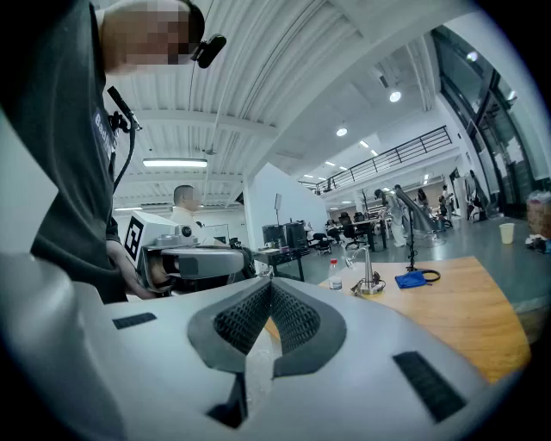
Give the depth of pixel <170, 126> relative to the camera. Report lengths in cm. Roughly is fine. Estimated at 142 cm.
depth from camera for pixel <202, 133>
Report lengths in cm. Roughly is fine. The depth is 181 cm.
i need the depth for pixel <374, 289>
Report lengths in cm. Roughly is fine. 53 cm from the camera.
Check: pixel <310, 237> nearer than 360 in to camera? Yes
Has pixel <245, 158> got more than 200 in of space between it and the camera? No
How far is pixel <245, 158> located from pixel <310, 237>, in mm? That's roughly 2999 mm.
